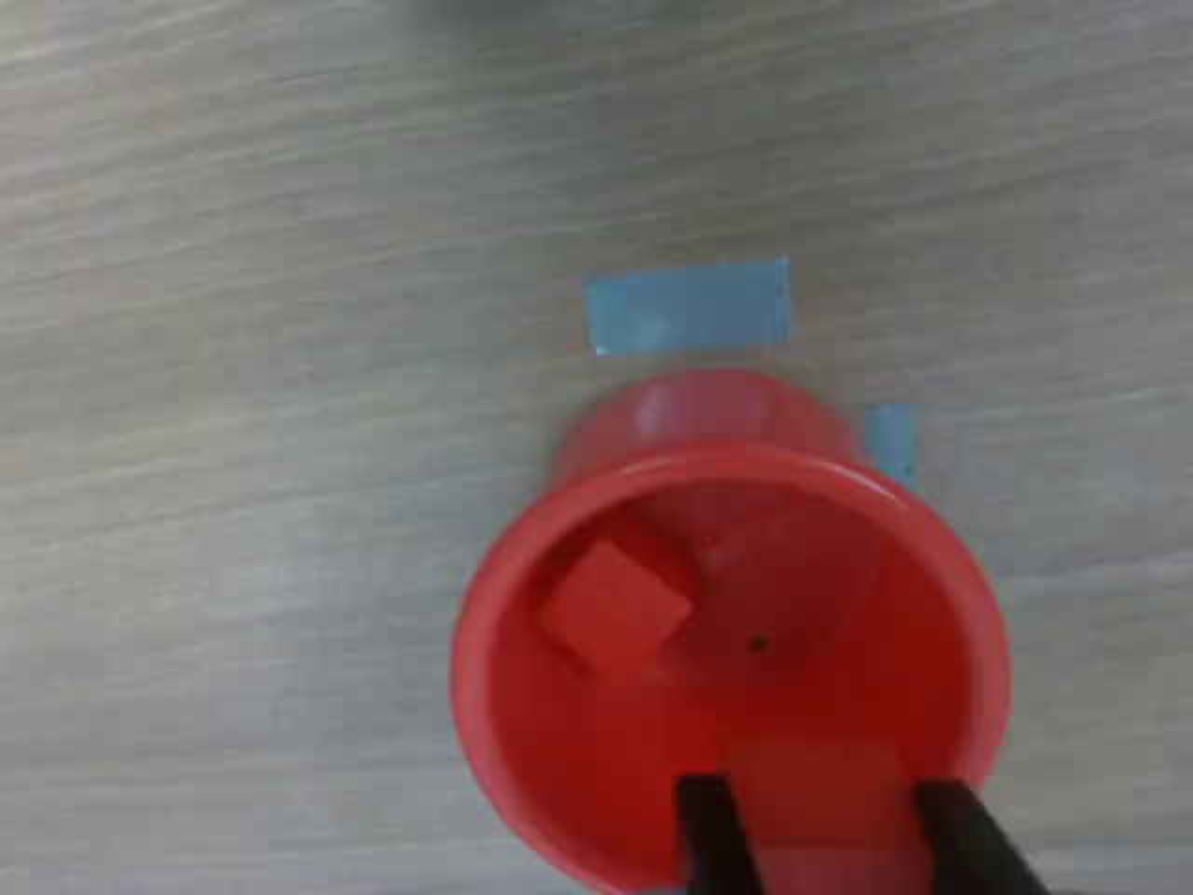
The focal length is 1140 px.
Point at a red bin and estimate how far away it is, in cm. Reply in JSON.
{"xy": [726, 502], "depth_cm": 25.8}
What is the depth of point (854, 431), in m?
0.255
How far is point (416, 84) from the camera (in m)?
0.234
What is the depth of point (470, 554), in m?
0.272
